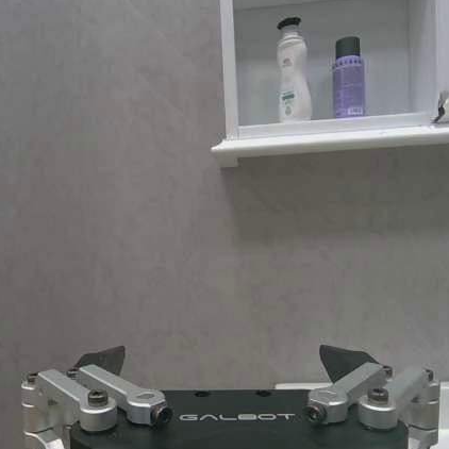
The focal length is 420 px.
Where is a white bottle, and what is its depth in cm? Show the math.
Position in the image: (293, 75)
Opposite edges: (279, 69), (306, 68)
Apparent size = sqrt((306 - 279)^2 + (69 - 68)^2) = 27 px
Actual size ≈ 3.7 cm
Distance = focal length * actual size / apparent size = 420 * 3.7 / 27 = 57.6 cm
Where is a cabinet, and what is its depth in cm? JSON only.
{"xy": [327, 135], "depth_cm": 55.5}
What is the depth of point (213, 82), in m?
0.675
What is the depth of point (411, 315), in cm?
66.6
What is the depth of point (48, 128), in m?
0.717
